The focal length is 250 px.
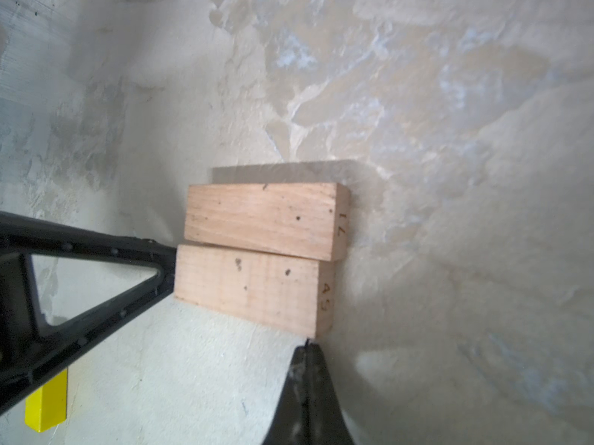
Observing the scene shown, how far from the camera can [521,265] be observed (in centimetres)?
6.9

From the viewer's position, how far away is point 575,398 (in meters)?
0.062

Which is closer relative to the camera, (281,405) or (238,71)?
(281,405)

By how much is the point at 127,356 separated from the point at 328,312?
14.6cm

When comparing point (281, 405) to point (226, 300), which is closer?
point (281, 405)

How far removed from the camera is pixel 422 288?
8.2 centimetres

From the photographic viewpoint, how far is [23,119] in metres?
0.303

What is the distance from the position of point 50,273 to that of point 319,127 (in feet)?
0.899

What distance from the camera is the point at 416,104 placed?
0.280 ft

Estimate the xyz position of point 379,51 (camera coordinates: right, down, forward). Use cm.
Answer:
(3.1, -6.0, 9.3)

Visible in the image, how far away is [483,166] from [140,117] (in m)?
0.197

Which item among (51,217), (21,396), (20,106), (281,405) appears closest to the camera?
(281,405)

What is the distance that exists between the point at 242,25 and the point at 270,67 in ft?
0.107

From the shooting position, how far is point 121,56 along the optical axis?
0.633 feet

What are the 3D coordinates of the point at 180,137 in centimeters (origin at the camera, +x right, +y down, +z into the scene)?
(-6.7, -4.6, 15.1)

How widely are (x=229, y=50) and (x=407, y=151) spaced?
0.107m

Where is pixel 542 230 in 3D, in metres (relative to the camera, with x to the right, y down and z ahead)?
(0.067, 0.002, 0.067)

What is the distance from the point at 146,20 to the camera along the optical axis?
178 mm

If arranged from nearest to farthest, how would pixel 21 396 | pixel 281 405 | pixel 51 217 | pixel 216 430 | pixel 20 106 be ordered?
pixel 281 405 < pixel 21 396 < pixel 216 430 < pixel 51 217 < pixel 20 106

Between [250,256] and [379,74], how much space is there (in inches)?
3.17

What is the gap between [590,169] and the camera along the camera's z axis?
6.3 cm

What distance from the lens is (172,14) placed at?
6.40 inches

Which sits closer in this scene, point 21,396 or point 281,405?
point 281,405
